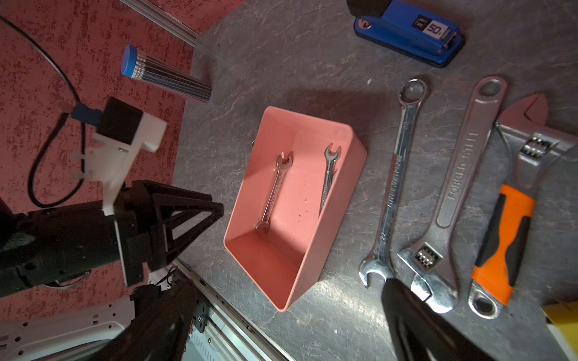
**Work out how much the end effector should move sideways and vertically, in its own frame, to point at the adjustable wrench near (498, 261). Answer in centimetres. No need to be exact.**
right by 20 cm / down by 7 cm

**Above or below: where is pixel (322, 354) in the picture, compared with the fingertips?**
below

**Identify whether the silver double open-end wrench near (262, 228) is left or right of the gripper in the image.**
left

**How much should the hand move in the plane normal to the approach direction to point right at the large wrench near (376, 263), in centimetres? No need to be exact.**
right by 12 cm / down by 13 cm

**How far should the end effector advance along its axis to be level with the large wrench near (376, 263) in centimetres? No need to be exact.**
around 13 cm

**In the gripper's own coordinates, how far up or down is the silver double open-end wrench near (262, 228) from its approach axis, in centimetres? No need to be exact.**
down by 17 cm

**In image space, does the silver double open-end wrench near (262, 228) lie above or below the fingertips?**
above

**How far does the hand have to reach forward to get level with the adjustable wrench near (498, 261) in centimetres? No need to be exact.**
around 8 cm

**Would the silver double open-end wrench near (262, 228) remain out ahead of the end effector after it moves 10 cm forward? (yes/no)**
yes

